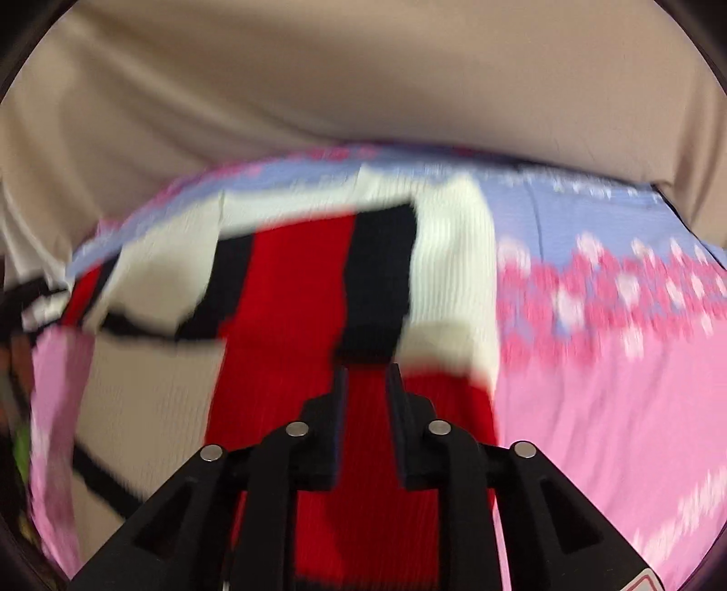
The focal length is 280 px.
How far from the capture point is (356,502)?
13.4cm

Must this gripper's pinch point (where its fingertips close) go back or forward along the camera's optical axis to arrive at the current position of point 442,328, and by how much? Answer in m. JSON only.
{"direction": "forward", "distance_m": 0.041}

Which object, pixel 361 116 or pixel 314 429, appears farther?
pixel 361 116

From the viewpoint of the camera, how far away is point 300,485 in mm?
65

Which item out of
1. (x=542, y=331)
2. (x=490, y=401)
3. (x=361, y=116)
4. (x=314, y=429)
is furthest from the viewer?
(x=361, y=116)

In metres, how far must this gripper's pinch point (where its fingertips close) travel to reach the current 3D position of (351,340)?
0.059

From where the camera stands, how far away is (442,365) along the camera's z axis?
165 mm

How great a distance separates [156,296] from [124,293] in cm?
8.7

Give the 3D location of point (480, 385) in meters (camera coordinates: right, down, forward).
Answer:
(0.070, 0.049, 0.151)

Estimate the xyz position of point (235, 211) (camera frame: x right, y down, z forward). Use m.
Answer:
(-0.154, -0.111, 0.296)

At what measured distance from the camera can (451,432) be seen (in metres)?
0.074

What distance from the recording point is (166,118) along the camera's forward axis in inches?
11.17

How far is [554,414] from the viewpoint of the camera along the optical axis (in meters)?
0.145

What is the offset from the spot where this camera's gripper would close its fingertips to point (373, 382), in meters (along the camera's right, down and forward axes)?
(0.005, 0.013, 0.044)

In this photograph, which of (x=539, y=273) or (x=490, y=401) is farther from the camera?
(x=539, y=273)

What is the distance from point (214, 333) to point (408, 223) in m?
0.190

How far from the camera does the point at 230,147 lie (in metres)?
0.372

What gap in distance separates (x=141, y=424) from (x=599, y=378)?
0.381 metres

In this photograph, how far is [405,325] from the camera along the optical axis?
18.1 centimetres

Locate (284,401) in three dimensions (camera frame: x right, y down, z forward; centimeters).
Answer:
(-5.3, 6.5, 17.3)

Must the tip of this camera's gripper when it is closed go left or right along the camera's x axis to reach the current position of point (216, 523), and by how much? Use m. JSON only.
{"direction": "left", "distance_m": 0.038}

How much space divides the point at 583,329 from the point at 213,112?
1.665ft

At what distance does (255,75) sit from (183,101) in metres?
0.139

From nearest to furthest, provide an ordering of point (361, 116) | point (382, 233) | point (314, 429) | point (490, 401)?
point (314, 429) → point (490, 401) → point (382, 233) → point (361, 116)

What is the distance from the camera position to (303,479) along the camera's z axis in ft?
0.214

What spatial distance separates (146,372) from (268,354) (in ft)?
0.473
